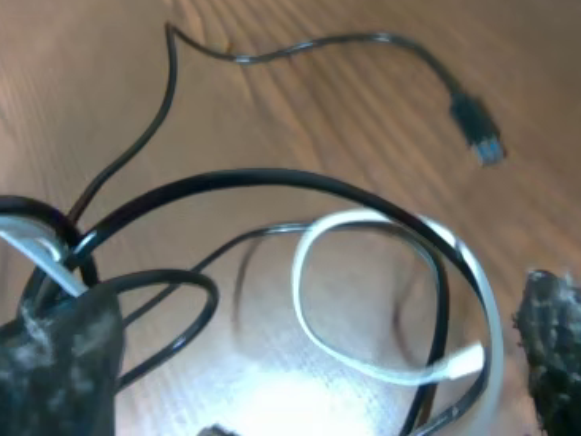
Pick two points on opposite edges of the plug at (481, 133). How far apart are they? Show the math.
True size ≈ 4.5 cm
Endpoints: (458, 94), (498, 161)
Size in pixels = √((498 − 458)² + (161 − 94)²) = 78 px
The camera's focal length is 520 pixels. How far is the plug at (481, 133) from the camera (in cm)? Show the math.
Distance from the camera = focal length × true size ÷ size in pixels = 520 × 4.5 ÷ 78 = 30.0 cm
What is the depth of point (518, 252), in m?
0.255
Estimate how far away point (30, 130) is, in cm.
45.4
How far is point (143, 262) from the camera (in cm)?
35.0
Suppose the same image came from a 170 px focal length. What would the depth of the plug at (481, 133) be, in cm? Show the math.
Distance from the camera = focal length × true size ÷ size in pixels = 170 × 4.5 ÷ 78 = 9.8 cm
